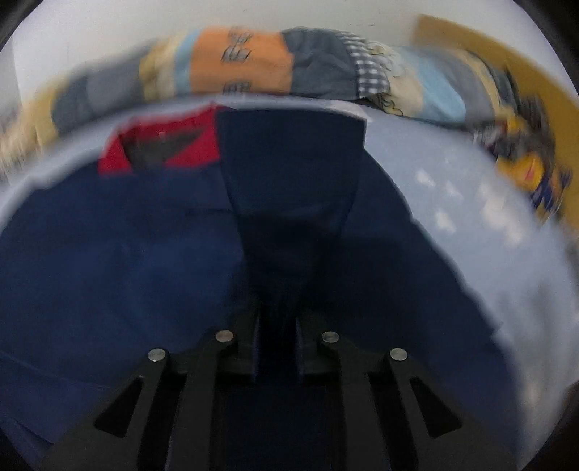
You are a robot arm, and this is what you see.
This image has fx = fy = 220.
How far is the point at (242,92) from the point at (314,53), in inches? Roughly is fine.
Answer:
6 in
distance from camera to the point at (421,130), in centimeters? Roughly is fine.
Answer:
37 cm
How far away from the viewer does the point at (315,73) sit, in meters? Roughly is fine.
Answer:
0.31 m
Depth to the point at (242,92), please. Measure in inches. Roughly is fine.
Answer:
12 in
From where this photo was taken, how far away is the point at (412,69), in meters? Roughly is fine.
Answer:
0.34 m
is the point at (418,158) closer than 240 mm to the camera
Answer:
no
